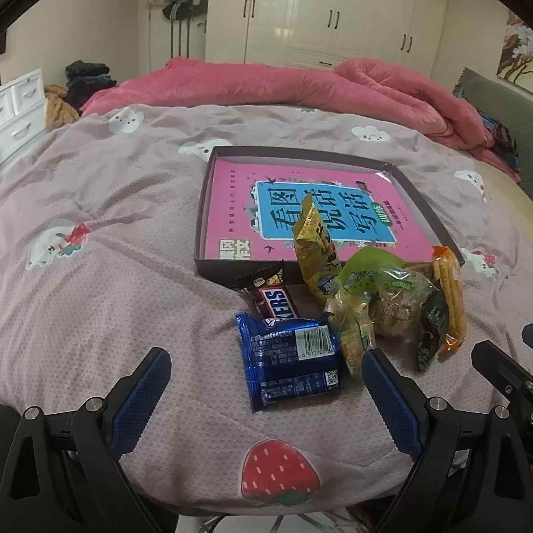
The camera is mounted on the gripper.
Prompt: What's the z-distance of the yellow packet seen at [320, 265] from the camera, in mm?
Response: 185

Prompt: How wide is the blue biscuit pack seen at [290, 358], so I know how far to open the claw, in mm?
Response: 67

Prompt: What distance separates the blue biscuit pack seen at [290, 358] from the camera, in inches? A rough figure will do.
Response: 6

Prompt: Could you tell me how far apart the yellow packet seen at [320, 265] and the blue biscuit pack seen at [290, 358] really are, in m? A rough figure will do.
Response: 0.07

